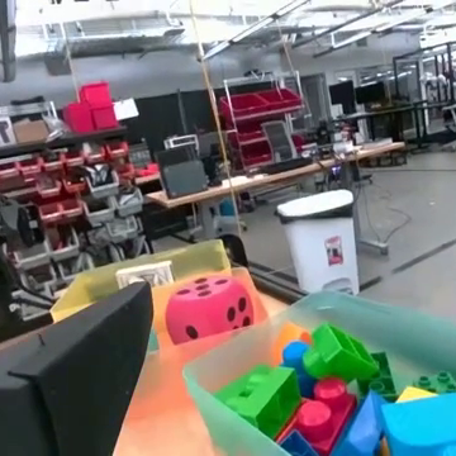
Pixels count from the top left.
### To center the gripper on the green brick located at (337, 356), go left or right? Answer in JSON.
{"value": "right"}

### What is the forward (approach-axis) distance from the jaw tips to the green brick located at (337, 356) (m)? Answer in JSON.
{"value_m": 0.169}

